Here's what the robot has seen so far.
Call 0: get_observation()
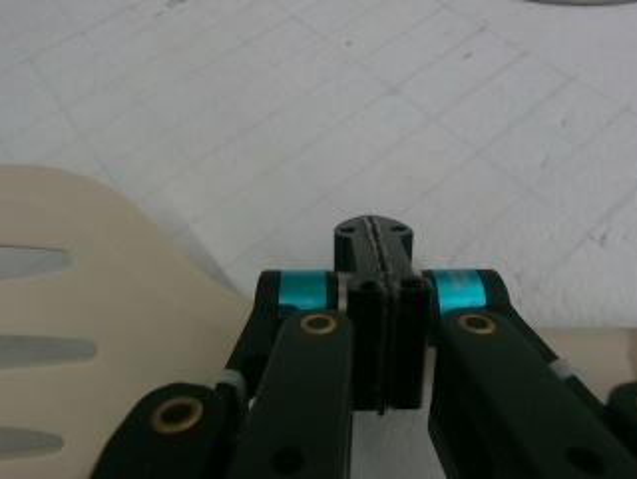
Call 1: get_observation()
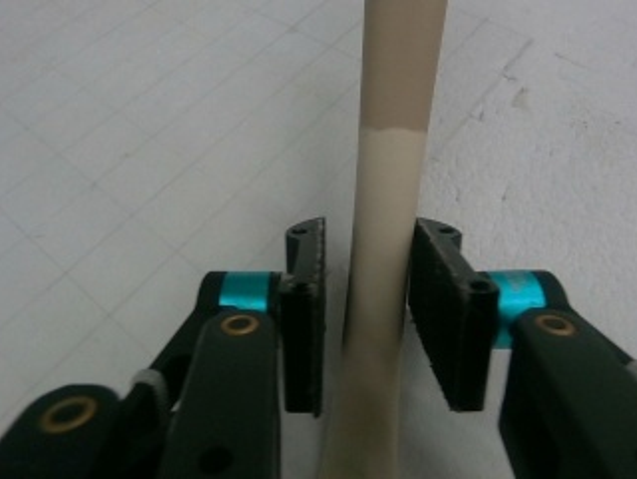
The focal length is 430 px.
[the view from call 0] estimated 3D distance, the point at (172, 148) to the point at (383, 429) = 11 cm
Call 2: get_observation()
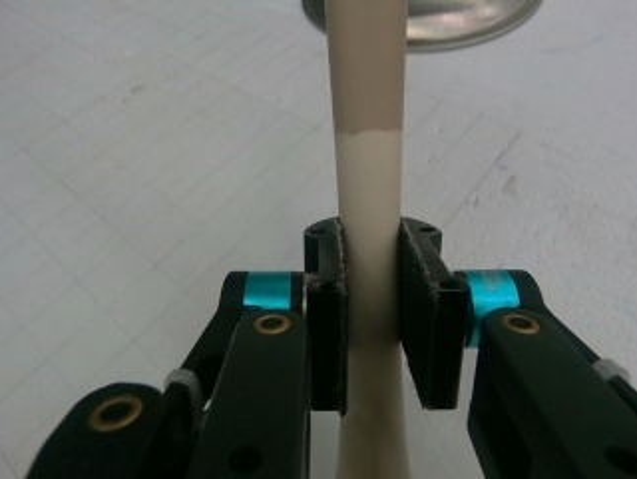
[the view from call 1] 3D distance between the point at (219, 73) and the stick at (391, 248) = 11 cm
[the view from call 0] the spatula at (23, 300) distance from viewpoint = 10 cm
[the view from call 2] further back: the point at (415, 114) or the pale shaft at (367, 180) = The point at (415, 114)
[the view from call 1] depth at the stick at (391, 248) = 9 cm
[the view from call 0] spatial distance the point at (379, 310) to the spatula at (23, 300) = 8 cm
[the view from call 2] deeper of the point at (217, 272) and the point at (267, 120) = The point at (267, 120)
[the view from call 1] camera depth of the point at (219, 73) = 16 cm
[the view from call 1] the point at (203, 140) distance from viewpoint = 14 cm
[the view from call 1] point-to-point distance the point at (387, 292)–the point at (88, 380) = 8 cm
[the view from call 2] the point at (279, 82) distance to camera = 23 cm
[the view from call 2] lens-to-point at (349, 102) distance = 8 cm
